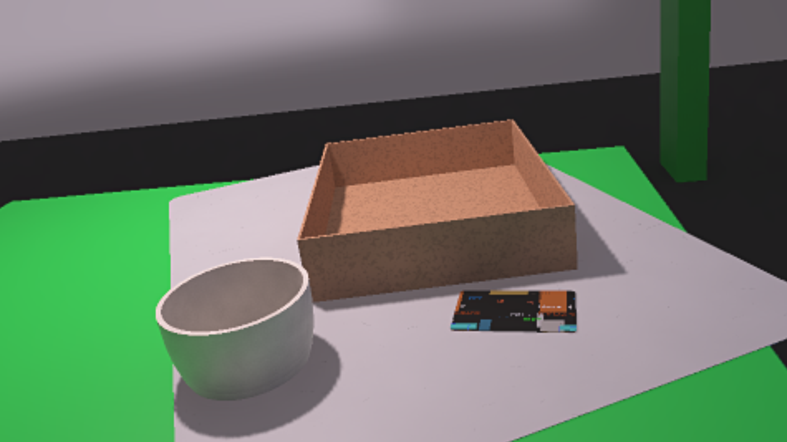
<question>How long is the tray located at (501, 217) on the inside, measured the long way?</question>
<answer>25.6 centimeters.</answer>
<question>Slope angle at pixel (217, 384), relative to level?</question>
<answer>76°.</answer>
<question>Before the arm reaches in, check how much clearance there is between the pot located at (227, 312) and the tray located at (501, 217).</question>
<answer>2.8 centimeters.</answer>
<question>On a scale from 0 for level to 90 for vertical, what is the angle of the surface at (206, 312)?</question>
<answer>82°.</answer>
